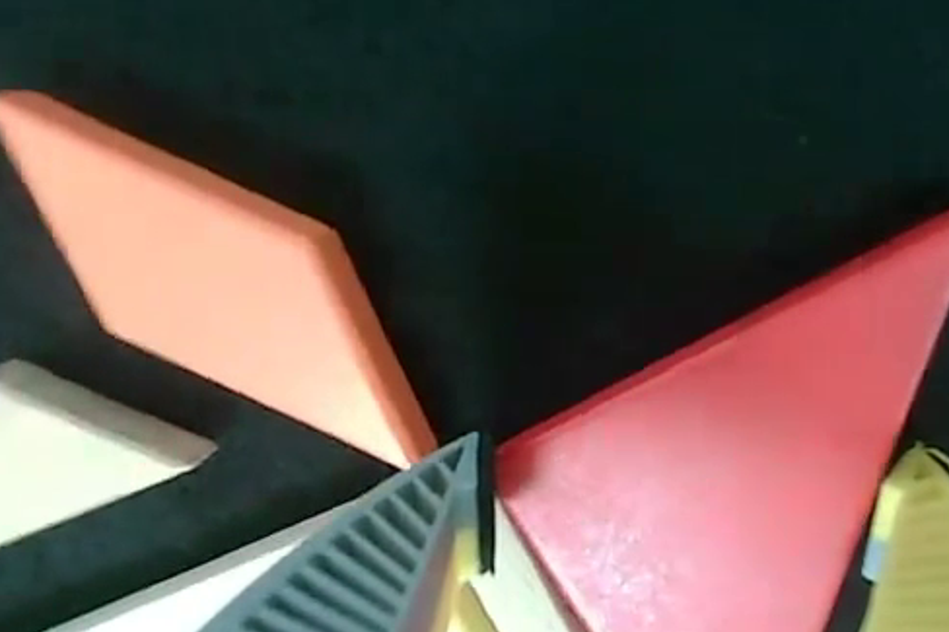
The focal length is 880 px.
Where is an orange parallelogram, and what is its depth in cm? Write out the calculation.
Pixel: (201, 271)
Opposite edges: (171, 360), (249, 190)
Span in the image = √((249 − 171)² + (360 − 190)²) = 187 px
True span ≈ 2.7 cm
Depth = focal length × true span ÷ span in the image = 880 × 2.7 ÷ 187 = 12.7 cm
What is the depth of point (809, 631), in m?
0.121
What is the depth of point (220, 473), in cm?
13.8
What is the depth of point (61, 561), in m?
0.150
